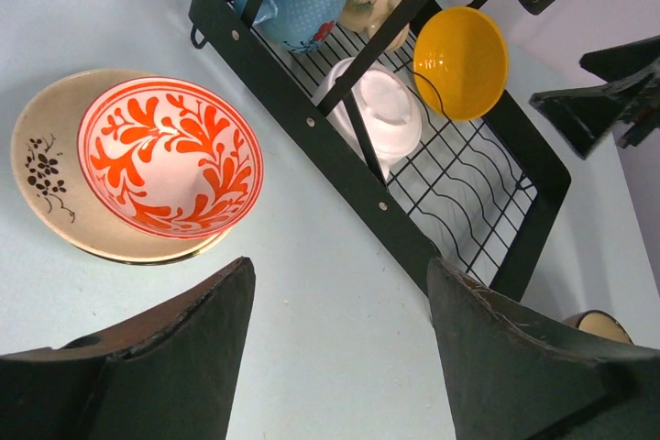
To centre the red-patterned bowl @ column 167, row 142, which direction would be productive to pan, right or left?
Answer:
left
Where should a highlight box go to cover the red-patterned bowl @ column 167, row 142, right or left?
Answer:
left
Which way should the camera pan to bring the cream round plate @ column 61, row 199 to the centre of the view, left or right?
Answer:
left
